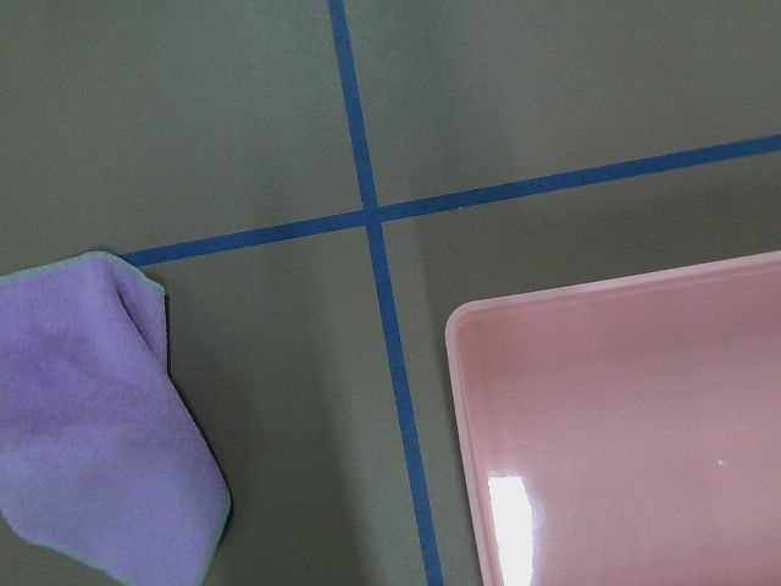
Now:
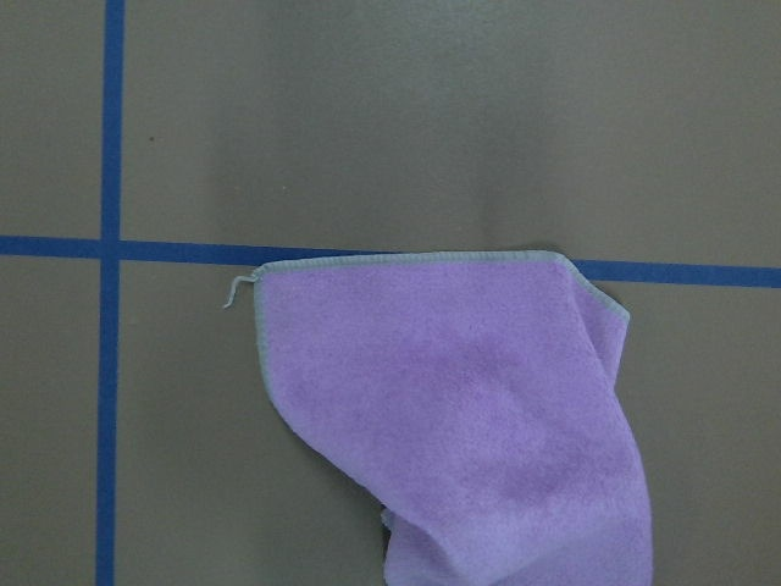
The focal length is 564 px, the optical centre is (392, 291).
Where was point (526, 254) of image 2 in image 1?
[81, 258]
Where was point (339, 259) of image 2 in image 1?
out of view
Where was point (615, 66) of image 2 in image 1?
[123, 111]
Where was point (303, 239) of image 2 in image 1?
out of view
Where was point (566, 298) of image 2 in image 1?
[107, 284]
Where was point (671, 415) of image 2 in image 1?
[219, 358]
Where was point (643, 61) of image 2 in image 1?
[142, 103]
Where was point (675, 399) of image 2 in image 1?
[219, 345]
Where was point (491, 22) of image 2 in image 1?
[32, 100]
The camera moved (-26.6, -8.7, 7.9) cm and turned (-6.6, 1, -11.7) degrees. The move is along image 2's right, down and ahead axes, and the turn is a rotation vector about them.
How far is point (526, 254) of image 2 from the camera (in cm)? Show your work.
Same point in image 1: (81, 258)
Lens distortion: small
Corrected for the turn = (81, 258) rotated by (6.6, -1, 11.7) degrees = (82, 126)
Parallax in x = 82 - 526 = -444 px
Pixels from centre = 82 - 392 = -310 px
Depth = (focal length * move right - pixels from centre * move ahead) / parallax = (564 * (-26.6) - (-310) * 7.9) / (-444) = (-15002.4 - (-2449)) / (-444) = -12553.4 / (-444) = 28.3 cm
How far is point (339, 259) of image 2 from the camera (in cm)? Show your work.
Same point in image 1: out of view, so can't triangulate
Depth by eye: about 28.8 cm
